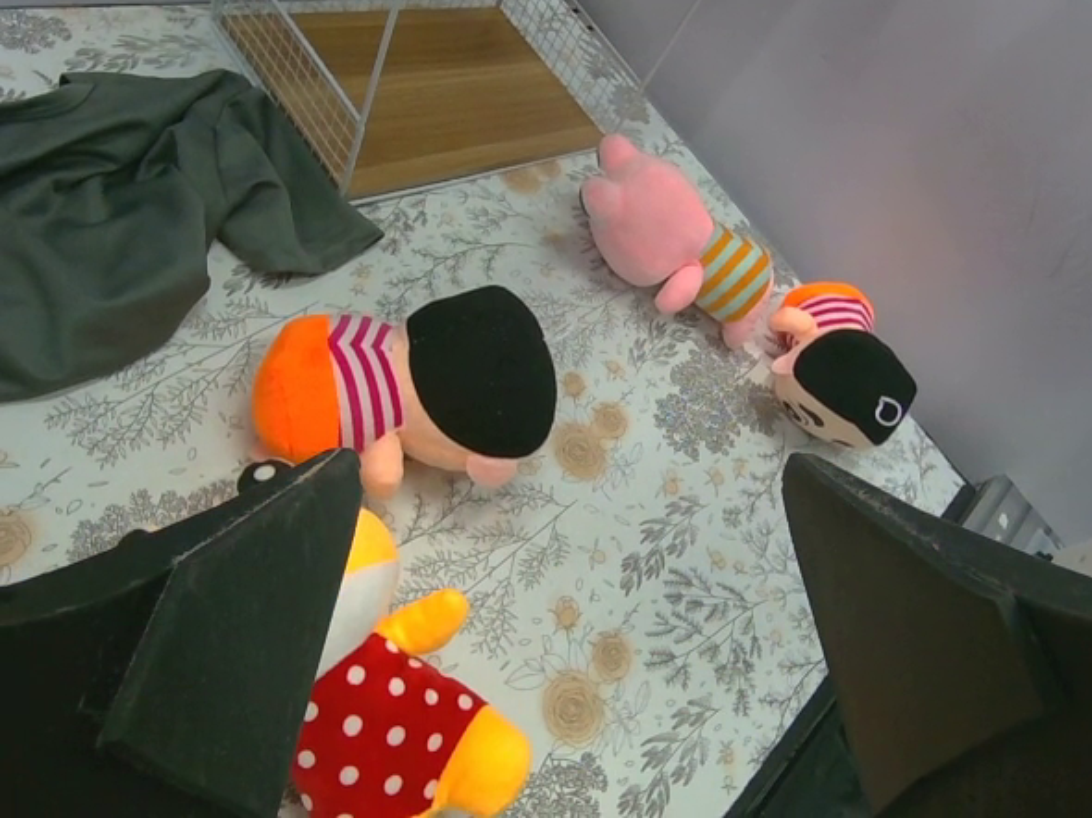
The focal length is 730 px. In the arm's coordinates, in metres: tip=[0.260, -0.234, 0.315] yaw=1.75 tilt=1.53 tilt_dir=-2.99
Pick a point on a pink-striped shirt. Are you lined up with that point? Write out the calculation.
Pink-striped shirt: at (359, 337)
Spot straight below the gripper: (331, 702)
Offset right in the image ≈ -0.024 m (as if seen from straight overhead; perspective puts the point's pixel right of the landing spot)
Offset up in the image ≈ 0.187 m
Image right, in the arm's axes = (cos(yaw), sin(yaw)) = (cos(1.75), sin(1.75)) = (-0.178, 0.984)
Image up, in the arm's axes = (-sin(yaw), cos(yaw)) = (-0.984, -0.178)
Move = offset right × image right + offset up × image up = -0.024 × (-0.178, 0.984) + 0.187 × (-0.984, -0.178) = (-0.180, -0.057) m
New position = tip + move = (0.260, -0.234) + (-0.180, -0.057) = (0.080, -0.291) m
Length of the move = √((-0.180)² + (-0.057)²) = 0.189 m
Lined up (within 0.02 m)? 0.189 ≥ 0.02, so no
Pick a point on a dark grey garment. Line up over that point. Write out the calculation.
Dark grey garment: at (130, 171)
Spot straight below the gripper: (331, 702)
Offset right in the image ≈ -0.179 m
Offset up in the image ≈ 0.300 m
Image right, in the arm's axes = (cos(yaw), sin(yaw)) = (cos(1.75), sin(1.75)) = (-0.178, 0.984)
Image up, in the arm's axes = (-sin(yaw), cos(yaw)) = (-0.984, -0.178)
Move = offset right × image right + offset up × image up = -0.179 × (-0.178, 0.984) + 0.300 × (-0.984, -0.178) = (-0.263, -0.230) m
New position = tip + move = (0.260, -0.234) + (-0.263, -0.230) = (-0.003, -0.464) m
Length of the move = √((-0.263)² + (-0.230)²) = 0.349 m
Lined up already (within 0.02 m)? 0.349 ≥ 0.02, so no
